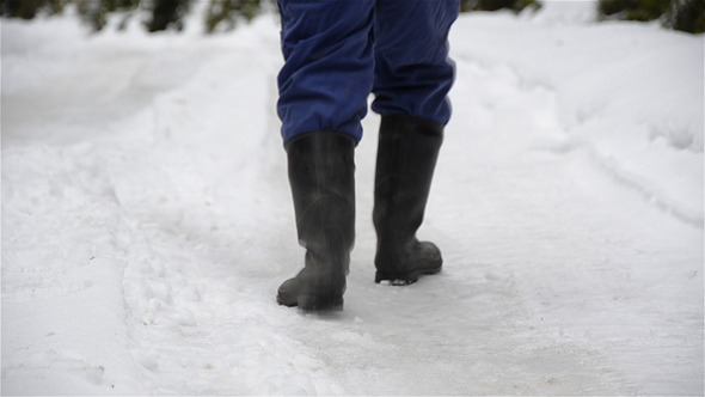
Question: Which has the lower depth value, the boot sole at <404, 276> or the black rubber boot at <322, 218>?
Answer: black rubber boot

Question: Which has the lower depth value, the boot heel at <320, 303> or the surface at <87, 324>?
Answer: surface at <87, 324>

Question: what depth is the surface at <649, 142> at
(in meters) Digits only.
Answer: 3.168

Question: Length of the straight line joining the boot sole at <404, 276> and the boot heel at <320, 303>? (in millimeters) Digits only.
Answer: 369

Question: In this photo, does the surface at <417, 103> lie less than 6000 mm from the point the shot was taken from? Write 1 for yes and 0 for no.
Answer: 1

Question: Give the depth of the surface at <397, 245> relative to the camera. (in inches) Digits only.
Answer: 99.3

